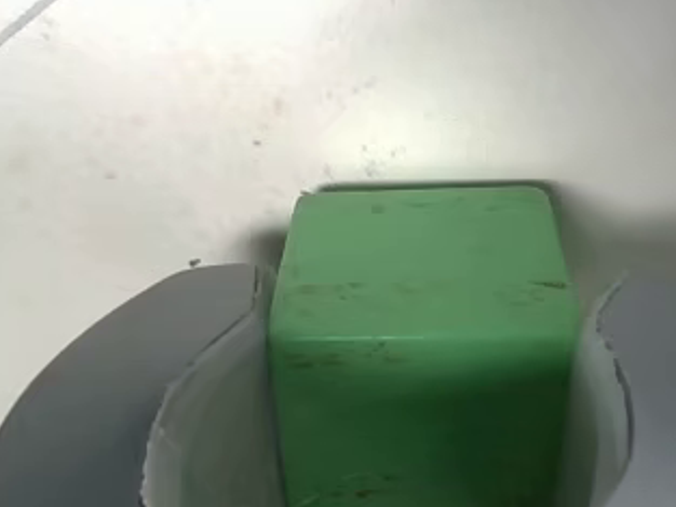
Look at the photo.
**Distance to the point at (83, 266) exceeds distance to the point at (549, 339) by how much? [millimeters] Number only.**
59

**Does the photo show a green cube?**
yes

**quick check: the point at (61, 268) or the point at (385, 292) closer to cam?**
point at (385, 292)

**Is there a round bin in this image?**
no

